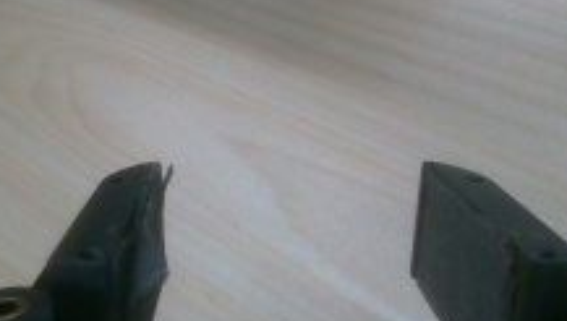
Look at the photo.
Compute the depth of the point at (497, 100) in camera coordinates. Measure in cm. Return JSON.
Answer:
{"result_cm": 18.1}
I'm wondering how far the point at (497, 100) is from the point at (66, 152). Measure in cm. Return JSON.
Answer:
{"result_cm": 14.1}
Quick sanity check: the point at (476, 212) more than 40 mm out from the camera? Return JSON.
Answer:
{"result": true}
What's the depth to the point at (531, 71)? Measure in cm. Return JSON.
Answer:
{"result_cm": 18.5}
